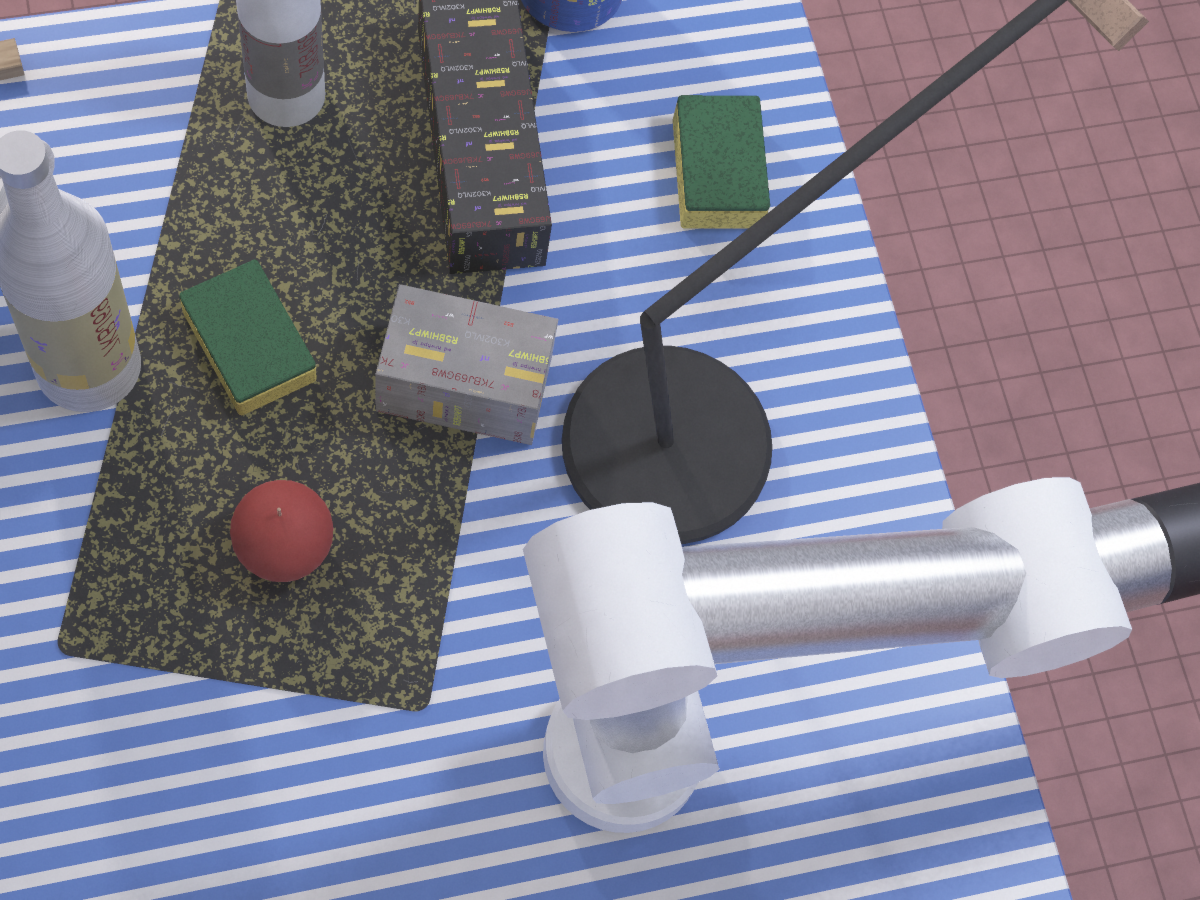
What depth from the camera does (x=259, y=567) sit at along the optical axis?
1.397 m

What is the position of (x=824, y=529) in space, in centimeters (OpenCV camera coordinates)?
(16.4, 5.8, 149.6)

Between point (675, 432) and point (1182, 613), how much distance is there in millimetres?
1045

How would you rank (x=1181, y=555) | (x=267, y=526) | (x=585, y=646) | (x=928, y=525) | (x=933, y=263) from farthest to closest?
(x=933, y=263), (x=928, y=525), (x=267, y=526), (x=1181, y=555), (x=585, y=646)

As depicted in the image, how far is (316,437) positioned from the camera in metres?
1.483

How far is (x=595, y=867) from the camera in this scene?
54.62 inches

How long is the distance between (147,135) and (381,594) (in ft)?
1.347

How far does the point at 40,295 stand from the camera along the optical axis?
1302 mm

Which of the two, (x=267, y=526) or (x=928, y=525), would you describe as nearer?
(x=267, y=526)

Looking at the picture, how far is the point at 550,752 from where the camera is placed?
138.0cm

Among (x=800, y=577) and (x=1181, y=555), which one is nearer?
(x=800, y=577)

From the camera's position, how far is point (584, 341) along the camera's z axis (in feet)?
5.037

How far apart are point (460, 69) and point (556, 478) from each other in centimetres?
31.7

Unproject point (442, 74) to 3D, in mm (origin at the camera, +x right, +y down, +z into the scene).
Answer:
(-118, -281, 1531)

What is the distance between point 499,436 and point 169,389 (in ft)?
0.792

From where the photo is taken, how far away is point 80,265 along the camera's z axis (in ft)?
4.259

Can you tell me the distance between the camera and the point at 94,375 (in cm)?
142.2
